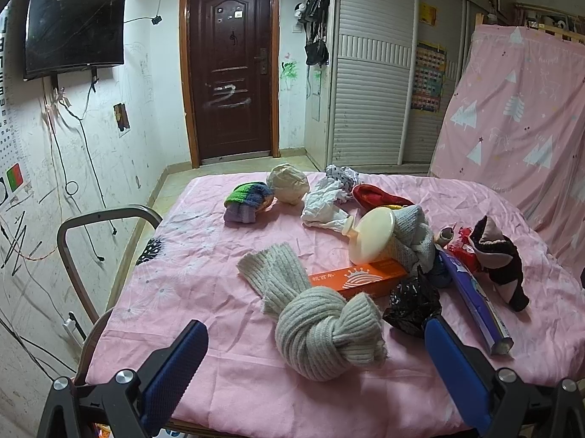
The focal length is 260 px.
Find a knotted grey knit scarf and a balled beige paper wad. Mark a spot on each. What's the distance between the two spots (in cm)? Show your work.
Knotted grey knit scarf: pixel (322, 333), depth ≈ 14.6 cm
Balled beige paper wad: pixel (288, 182), depth ≈ 32.7 cm
Difference across the image ≈ 13.9 cm
Depth difference = 32.7 - 14.6 = 18.1 cm
Straight-line distance = √(difference across the image² + depth difference²) = √(13.9² + 18.1²) = 22.8 cm
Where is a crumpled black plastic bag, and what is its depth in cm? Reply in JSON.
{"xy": [413, 305], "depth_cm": 17.9}
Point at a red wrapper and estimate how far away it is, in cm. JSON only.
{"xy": [462, 248], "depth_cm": 25.3}
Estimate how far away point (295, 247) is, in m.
0.281
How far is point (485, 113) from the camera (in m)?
1.253
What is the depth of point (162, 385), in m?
0.067
